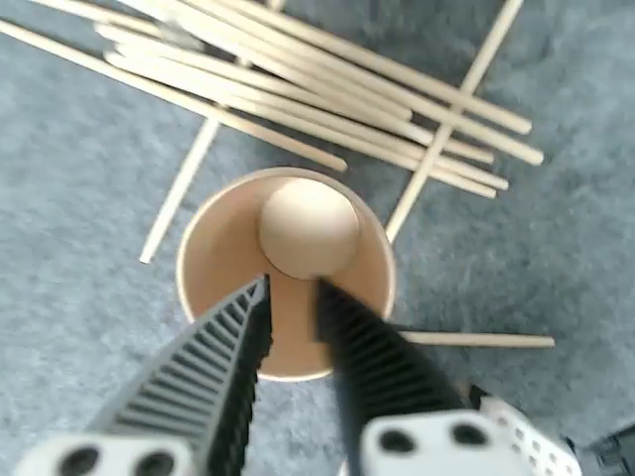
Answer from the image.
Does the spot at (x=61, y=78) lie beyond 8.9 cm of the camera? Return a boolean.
True
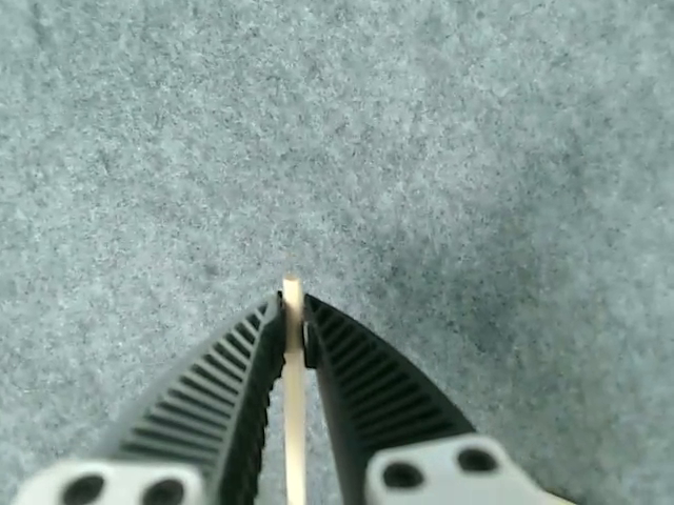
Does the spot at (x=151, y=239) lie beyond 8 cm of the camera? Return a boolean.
True
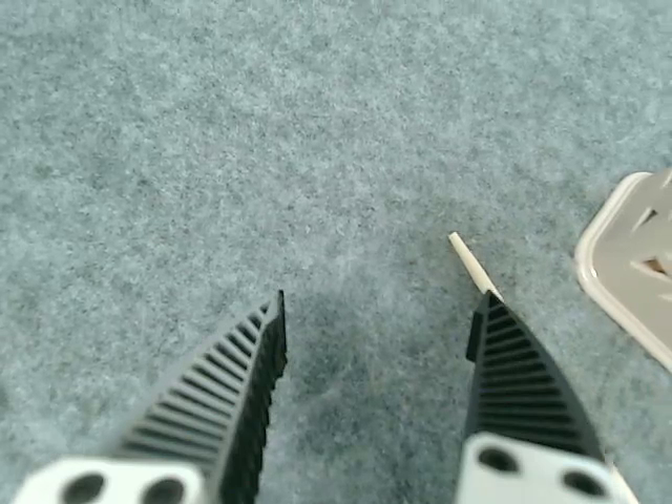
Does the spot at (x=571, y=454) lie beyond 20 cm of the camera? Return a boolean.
False
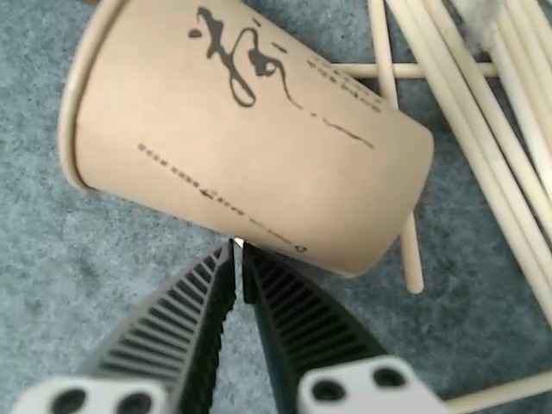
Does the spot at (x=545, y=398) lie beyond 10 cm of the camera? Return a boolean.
True
